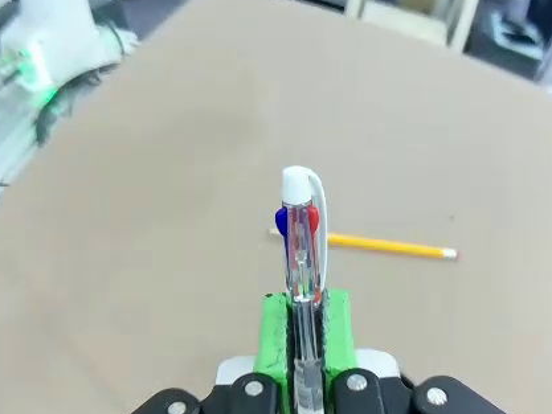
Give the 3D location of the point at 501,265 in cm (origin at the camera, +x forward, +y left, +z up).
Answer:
(43.0, -21.8, -5.6)

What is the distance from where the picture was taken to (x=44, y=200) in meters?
0.431

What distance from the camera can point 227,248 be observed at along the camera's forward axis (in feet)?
1.373

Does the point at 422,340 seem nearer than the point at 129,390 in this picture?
No

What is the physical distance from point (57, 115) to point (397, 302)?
0.553m

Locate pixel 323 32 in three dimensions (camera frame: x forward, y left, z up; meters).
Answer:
(0.642, -0.065, 0.245)

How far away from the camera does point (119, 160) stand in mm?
468

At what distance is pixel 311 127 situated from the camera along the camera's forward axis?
52.0cm

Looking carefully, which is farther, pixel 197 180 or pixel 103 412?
pixel 197 180

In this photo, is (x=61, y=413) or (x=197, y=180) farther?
(x=197, y=180)

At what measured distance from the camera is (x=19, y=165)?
624 millimetres

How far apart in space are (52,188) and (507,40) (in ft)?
5.409

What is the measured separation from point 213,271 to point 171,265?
0.122ft

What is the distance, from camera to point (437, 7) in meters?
2.039

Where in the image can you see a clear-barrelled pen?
[301, 234]

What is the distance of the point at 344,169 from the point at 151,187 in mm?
193

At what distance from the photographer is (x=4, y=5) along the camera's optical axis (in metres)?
0.775

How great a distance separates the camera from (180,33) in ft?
2.002
